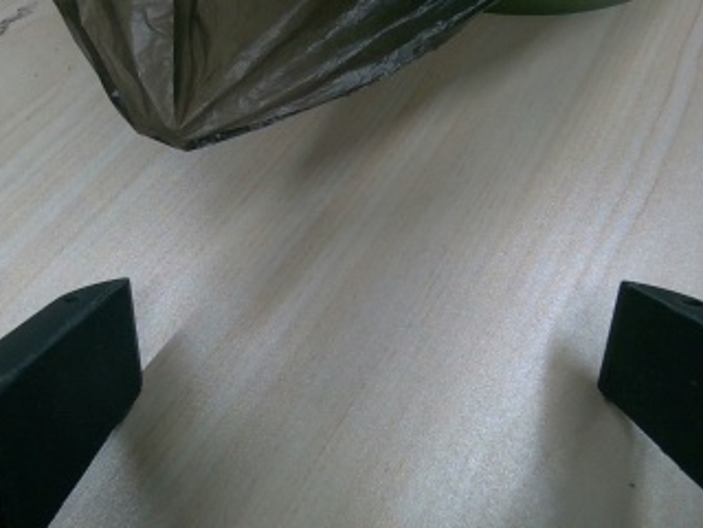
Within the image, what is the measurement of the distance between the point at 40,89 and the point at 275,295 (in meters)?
0.094

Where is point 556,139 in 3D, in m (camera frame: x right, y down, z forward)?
(0.054, -0.033, 0.129)

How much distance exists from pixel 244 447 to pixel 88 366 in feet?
0.120

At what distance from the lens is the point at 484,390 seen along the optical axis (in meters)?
0.099

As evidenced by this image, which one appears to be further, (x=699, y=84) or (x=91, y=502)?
(x=699, y=84)

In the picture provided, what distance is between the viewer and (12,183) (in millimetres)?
116

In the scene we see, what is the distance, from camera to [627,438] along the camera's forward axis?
9.6 centimetres

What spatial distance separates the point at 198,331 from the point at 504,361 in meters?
0.065

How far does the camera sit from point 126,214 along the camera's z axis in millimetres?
113

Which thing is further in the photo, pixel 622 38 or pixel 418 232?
pixel 622 38

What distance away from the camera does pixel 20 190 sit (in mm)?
115

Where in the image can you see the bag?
[225,67]

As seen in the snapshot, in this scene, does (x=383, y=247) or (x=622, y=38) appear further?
(x=622, y=38)

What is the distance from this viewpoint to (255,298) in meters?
0.105

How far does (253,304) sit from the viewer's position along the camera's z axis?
105 millimetres

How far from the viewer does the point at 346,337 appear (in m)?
0.102

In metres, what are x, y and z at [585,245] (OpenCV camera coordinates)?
(0.055, -0.004, 0.115)

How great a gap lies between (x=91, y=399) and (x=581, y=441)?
0.291 ft
